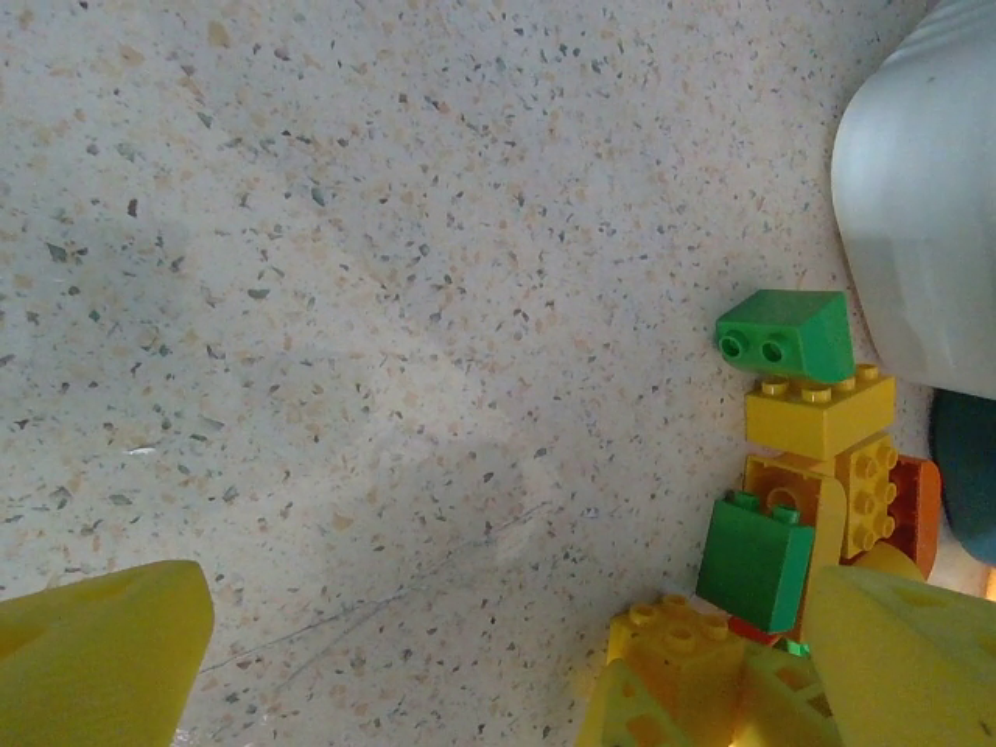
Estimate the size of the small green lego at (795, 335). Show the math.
True span ≈ 4.3 cm
Edges: (716, 333), (848, 337)
Span in pixels = √((848 − 716)² + (337 − 333)²) = 132 px
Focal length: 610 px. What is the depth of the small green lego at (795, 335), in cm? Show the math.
Distance from the camera = focal length × true span / span in pixels = 610 × 4.3 / 132 = 19.9 cm
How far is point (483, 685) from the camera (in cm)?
18.2
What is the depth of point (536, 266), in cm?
17.2
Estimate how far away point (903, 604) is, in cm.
7.5
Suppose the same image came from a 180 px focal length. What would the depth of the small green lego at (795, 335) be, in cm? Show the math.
Distance from the camera = focal length × true span / span in pixels = 180 × 4.3 / 132 = 5.9 cm
